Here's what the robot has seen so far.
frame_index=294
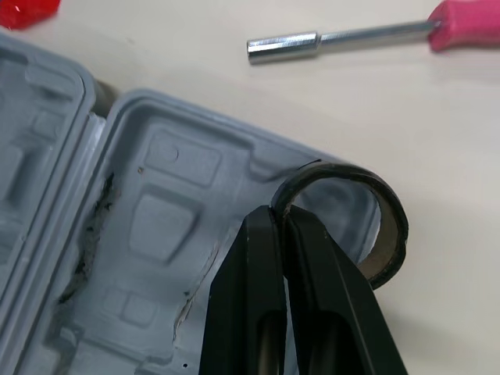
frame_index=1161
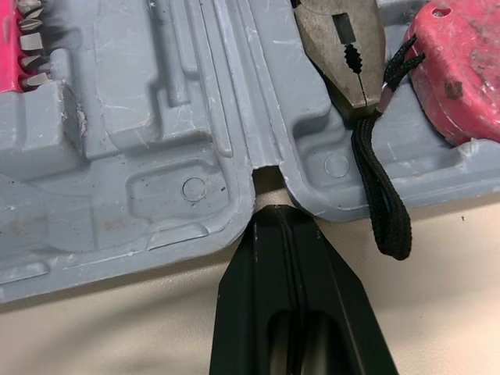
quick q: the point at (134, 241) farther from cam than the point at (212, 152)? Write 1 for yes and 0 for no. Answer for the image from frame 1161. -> 0
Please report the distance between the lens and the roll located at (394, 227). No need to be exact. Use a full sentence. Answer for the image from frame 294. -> From where the picture was taken, the roll located at (394, 227) is about 10 cm away.
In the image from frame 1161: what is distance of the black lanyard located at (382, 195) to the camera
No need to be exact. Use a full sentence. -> The photo places the black lanyard located at (382, 195) at a depth of 8 cm.
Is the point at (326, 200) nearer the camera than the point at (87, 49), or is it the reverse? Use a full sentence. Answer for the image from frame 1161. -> In the comparison between the point at (326, 200) and the point at (87, 49), the closer to the camera is the point at (326, 200).
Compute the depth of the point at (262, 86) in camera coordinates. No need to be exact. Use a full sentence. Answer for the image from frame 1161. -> The distance between the camera and the point at (262, 86) comes out to 9 cm.
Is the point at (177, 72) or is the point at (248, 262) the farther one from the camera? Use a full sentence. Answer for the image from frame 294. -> Of the point at (177, 72) and the point at (248, 262), the more distant from the viewpoint is the point at (177, 72).
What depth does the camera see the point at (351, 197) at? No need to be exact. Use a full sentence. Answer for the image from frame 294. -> The distance between the lens and the point at (351, 197) is 12 cm.
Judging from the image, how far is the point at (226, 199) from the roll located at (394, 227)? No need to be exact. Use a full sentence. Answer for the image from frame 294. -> The vector from the point at (226, 199) to the roll located at (394, 227) has a length of 7 cm.
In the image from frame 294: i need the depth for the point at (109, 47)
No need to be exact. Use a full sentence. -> The z-distance from the camera to the point at (109, 47) is 14 cm.
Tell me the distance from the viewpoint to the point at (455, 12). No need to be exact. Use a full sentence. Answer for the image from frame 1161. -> As far as I can tell, the point at (455, 12) is 10 cm from the camera.
